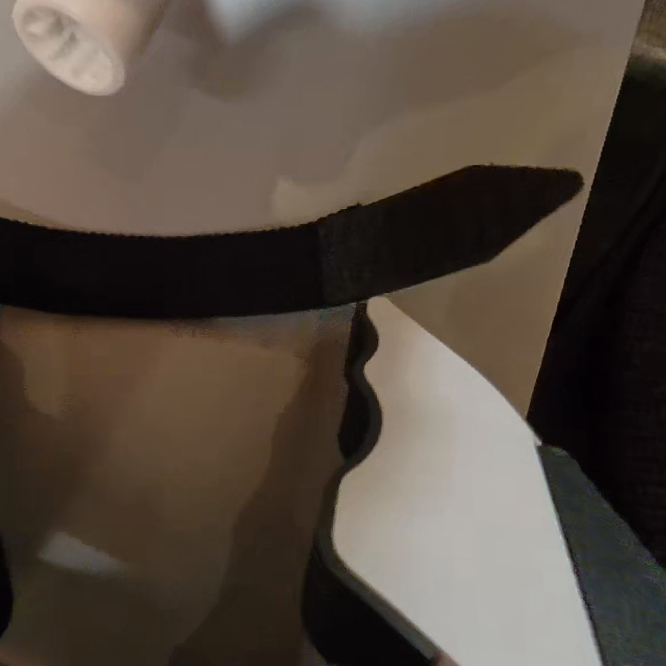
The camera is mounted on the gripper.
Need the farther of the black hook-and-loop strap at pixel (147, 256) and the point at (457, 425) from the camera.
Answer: the black hook-and-loop strap at pixel (147, 256)
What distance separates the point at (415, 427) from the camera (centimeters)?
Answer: about 9.7 cm
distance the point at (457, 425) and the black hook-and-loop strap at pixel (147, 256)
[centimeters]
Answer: about 8.2 cm
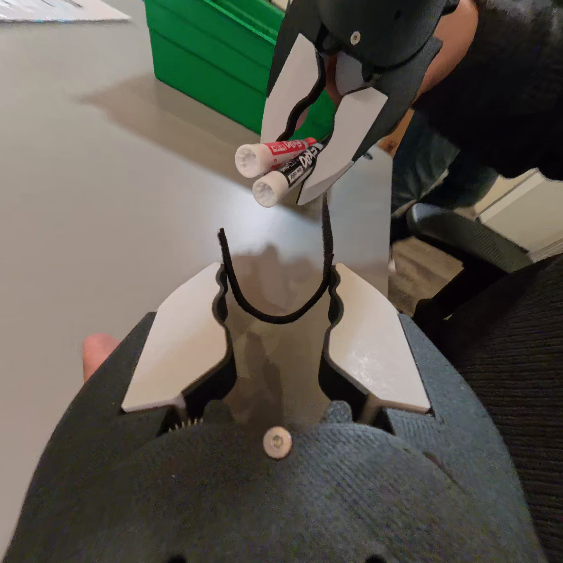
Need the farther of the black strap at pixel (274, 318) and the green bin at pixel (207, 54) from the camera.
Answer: the green bin
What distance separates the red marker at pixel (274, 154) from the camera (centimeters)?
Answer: about 15.7 cm
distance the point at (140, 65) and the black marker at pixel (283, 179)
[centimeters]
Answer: about 36.1 cm
